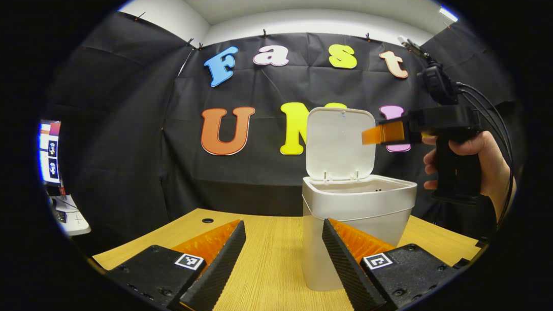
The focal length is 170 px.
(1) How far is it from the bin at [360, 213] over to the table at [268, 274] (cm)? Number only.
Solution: 29.3
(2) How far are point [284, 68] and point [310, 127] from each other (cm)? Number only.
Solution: 64.0
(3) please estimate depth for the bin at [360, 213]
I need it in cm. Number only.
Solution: 17.2
